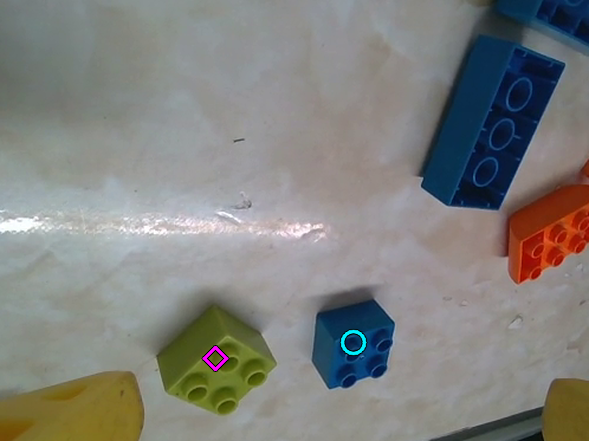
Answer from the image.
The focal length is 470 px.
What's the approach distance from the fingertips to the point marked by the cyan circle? 94 millimeters forward.
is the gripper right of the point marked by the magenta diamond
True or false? true
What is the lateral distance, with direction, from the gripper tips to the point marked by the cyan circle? Close to 4 millimeters to the right.
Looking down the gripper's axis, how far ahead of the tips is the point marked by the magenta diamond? 63 millimeters along the approach axis.
